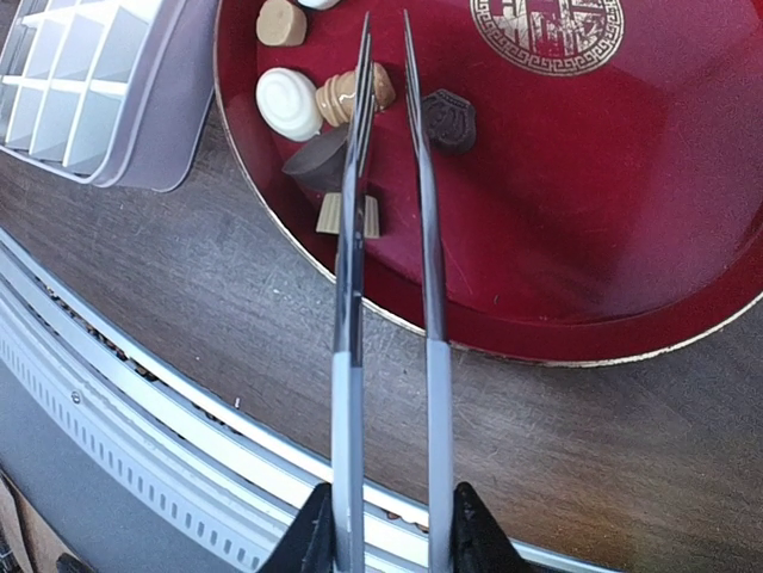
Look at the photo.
Operator: Horizontal alignment with the white-divided tin box at x=107, y=82 requires moving which way, left or right? Answer in JSON.
Robot: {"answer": "left"}
Operator: For pointing straight at the red plate at x=600, y=208, is the needed shift up or down in the camera frame? Answer in JSON.
Robot: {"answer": "up"}
Operator: For the fingers to point straight at the brown chocolate at x=448, y=114, how much horizontal and vertical travel is needed (centimeters)? Answer in JSON. Use signs: + is left and up.
Robot: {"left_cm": -2.2, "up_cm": 8.8}
Operator: Determine the left-right offset of the red plate at x=600, y=208 from the fingertips. I need it in centimeters. Answer in JSON. Positive means left.
Robot: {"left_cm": -8.6}
Operator: How far forward must the end effector still travel before its fingertips draw even with the white-divided tin box at x=107, y=82 (centimeters)? Answer in JSON.
Robot: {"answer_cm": 10.5}
Operator: To center the gripper's aim on the white-divided tin box at x=107, y=82, which vertical direction in the camera picture? Answer in JSON.
Robot: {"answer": "up"}
Operator: Tool tip moves 20 centimetres along its heading. Still short of the red plate at x=600, y=208 afterwards? Answer in JSON.
Robot: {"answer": false}
